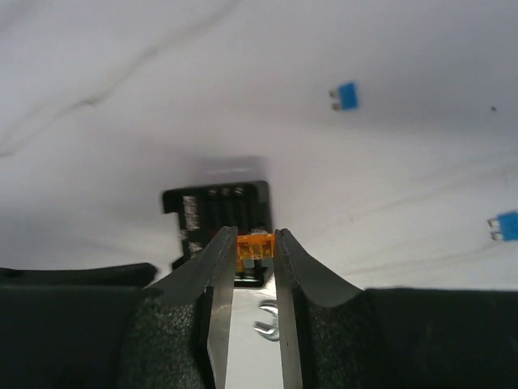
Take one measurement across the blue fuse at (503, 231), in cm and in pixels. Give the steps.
Real size ≈ 2.0 cm
Opposite edges: (503, 213), (503, 241)
Size in the image = 241 - 213 = 28 px
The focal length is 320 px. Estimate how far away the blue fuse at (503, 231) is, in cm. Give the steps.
Depth = focal length × real size / size in the image = 320 × 2.0 / 28 = 22.9 cm
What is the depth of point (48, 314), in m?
0.032
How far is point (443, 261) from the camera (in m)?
0.237
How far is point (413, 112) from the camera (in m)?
0.229
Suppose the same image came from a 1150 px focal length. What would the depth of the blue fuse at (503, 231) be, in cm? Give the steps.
Depth = focal length × real size / size in the image = 1150 × 2.0 / 28 = 82.1 cm
